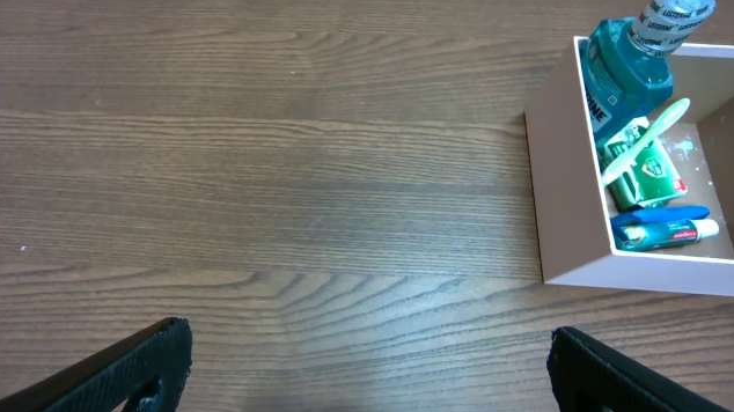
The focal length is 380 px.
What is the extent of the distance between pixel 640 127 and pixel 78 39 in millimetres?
612

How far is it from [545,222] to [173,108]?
0.387m

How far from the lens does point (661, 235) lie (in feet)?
1.078

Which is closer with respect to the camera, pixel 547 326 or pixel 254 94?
pixel 547 326

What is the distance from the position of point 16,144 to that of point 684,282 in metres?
0.621

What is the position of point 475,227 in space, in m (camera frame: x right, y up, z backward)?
(0.101, -0.020, -0.350)

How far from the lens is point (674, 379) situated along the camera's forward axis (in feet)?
0.996

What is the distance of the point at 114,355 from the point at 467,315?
0.953 feet

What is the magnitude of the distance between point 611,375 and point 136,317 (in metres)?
0.349

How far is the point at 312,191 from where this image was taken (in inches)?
14.21

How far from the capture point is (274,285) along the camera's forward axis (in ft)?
1.073

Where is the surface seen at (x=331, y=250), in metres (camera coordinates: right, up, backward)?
(-0.032, -0.040, -0.339)

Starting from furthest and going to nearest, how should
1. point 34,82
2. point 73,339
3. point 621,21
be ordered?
1. point 34,82
2. point 73,339
3. point 621,21

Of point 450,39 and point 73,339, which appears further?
point 450,39

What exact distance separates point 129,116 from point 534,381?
1.506 ft

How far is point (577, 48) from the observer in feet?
0.984

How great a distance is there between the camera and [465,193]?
1.189 feet

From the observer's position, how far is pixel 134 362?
0.243 feet

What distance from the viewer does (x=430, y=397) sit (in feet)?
0.971

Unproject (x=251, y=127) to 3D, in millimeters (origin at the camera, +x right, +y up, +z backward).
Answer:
(-118, 80, -387)

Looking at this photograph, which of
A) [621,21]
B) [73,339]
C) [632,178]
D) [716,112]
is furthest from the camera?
[716,112]

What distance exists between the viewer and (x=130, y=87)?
0.404m

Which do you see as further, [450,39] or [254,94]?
[450,39]
